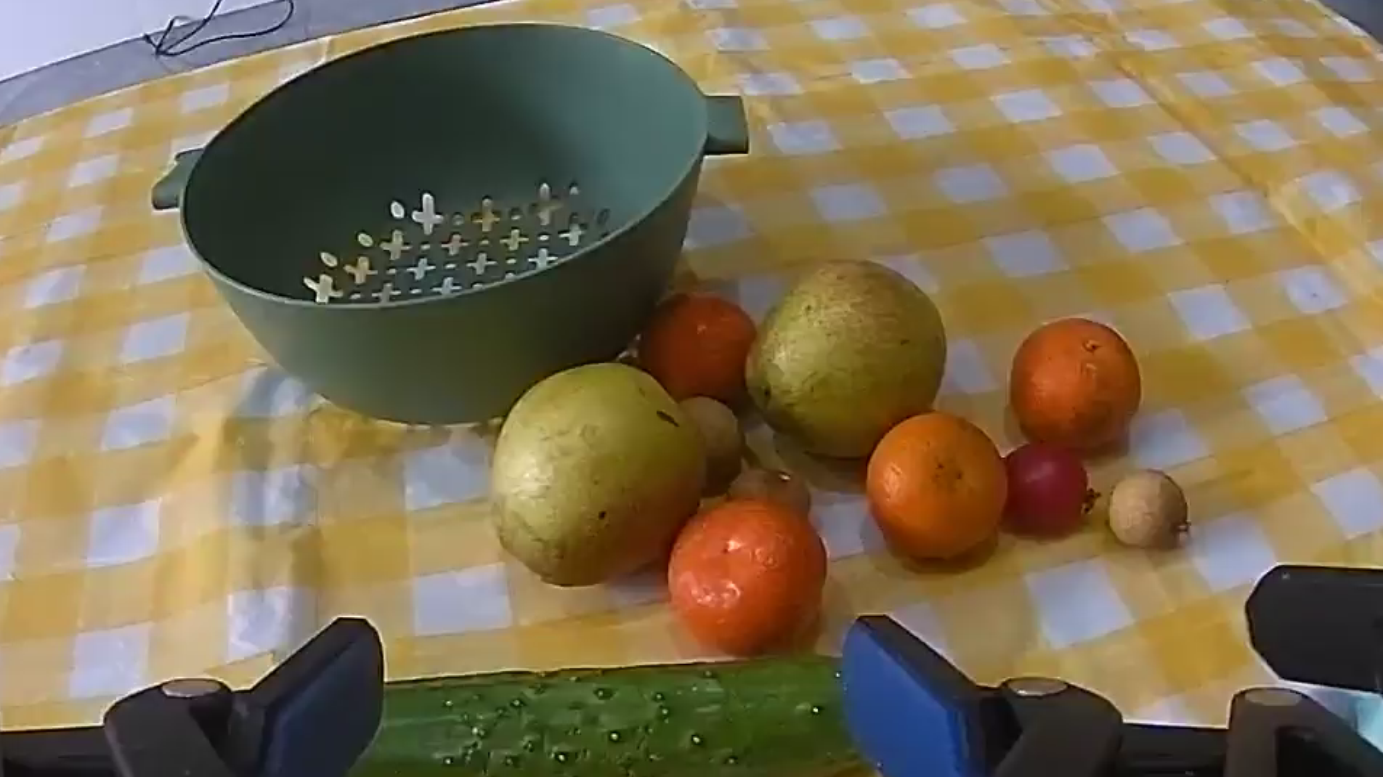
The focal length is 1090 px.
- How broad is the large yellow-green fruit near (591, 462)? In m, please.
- 0.061 meters
